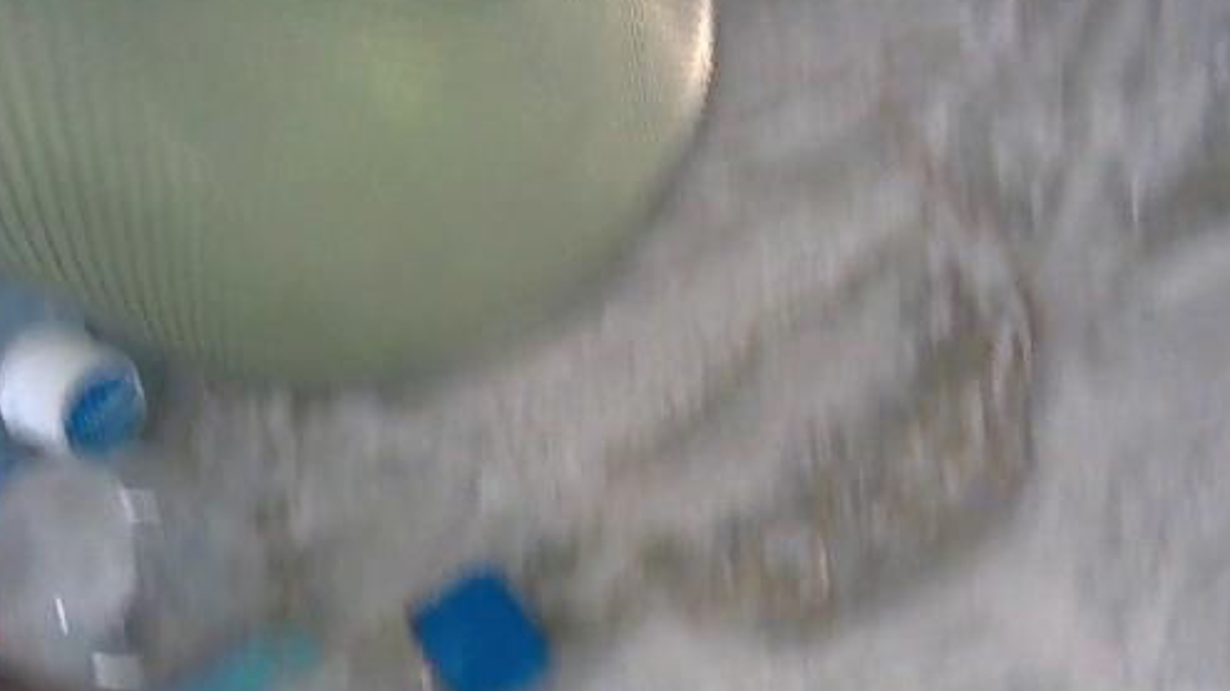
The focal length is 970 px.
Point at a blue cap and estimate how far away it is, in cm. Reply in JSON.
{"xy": [480, 637], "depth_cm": 21.6}
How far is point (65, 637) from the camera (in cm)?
24.0
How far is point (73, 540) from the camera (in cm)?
23.7
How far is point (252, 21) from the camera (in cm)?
13.0
